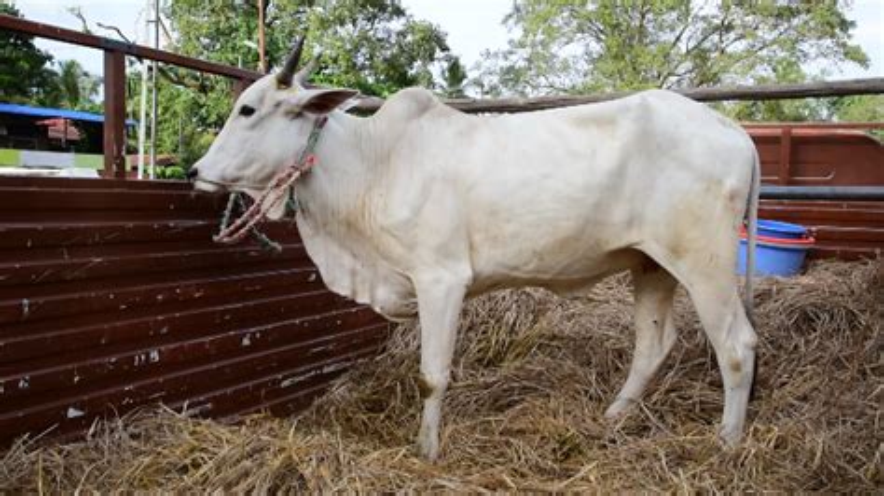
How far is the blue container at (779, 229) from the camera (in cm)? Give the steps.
Edges: (757, 226), (808, 232)
Actual size ≈ 30.6 cm
Size in pixels = √((808 − 757)² + (232 − 226)²) = 51 px
Focal length ≈ 840 px
Depth = focal length × actual size ÷ size in pixels = 840 × 30.6 ÷ 51 = 504.0 cm
